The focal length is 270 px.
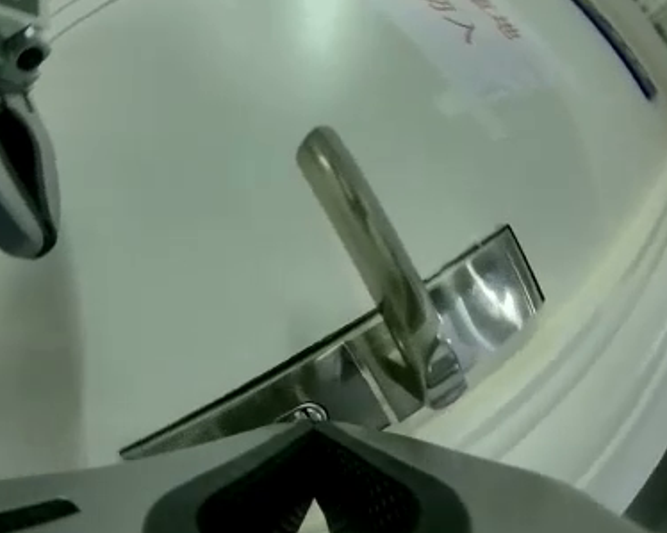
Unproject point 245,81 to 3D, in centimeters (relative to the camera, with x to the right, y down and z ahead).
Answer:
(-6.7, -14.8, 18.8)

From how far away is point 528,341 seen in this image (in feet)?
0.582

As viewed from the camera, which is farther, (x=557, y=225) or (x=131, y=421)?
(x=557, y=225)

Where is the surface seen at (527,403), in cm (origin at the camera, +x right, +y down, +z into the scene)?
(13.4, 9.0, 15.0)

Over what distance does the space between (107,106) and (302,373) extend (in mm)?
265

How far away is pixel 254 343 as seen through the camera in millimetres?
164

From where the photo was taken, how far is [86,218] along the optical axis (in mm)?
157

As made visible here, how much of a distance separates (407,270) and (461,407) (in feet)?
0.392

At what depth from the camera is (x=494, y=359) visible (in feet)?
0.570

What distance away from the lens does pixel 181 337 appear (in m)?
0.158

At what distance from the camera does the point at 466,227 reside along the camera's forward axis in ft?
0.645

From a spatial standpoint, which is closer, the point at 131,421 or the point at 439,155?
the point at 131,421

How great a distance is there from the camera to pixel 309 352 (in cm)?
16.4

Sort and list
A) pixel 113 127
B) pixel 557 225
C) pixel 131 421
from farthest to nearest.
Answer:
pixel 557 225, pixel 113 127, pixel 131 421

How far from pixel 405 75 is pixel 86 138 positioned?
0.271 metres

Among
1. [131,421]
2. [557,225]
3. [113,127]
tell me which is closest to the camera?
[131,421]

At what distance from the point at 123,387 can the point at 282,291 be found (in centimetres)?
13.5

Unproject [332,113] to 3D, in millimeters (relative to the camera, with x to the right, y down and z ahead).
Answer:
(1, -117, 195)

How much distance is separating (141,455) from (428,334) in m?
0.204

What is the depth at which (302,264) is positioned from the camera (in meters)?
0.176

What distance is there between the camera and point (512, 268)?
19.2 centimetres

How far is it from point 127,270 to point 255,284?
9.4 centimetres
